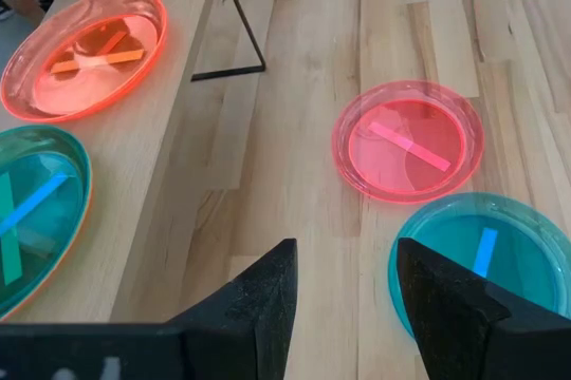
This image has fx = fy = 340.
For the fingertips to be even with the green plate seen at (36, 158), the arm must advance 6 inches.
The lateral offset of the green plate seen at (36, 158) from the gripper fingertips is 9 inches left.
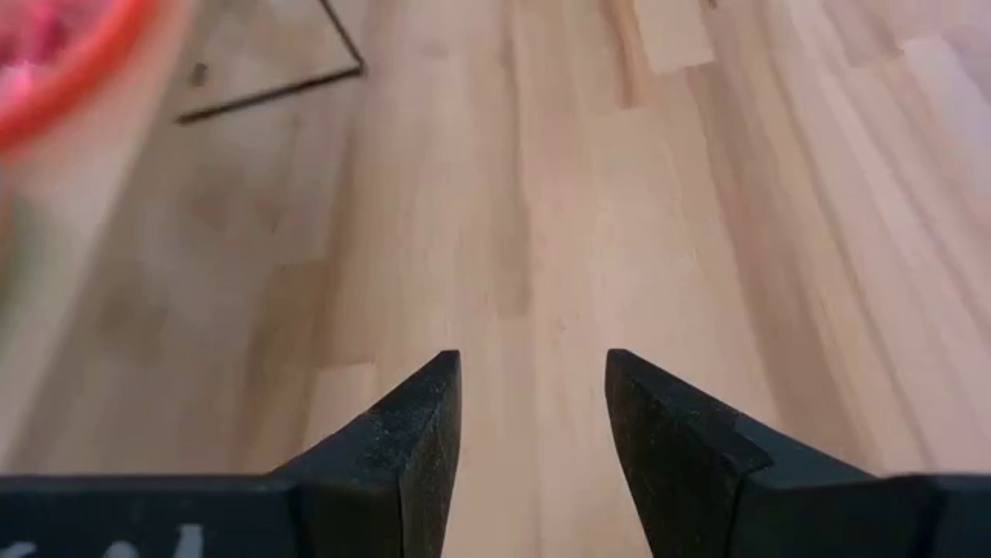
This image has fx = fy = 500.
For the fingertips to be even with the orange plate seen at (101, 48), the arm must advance 6 inches.
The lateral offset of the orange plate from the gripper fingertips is 8 inches left.
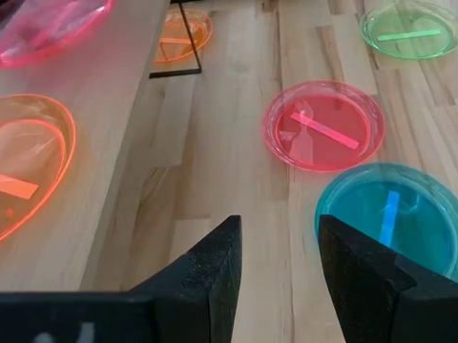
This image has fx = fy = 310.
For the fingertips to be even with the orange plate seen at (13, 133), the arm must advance 6 inches.
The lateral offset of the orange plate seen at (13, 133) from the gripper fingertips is 9 inches left.
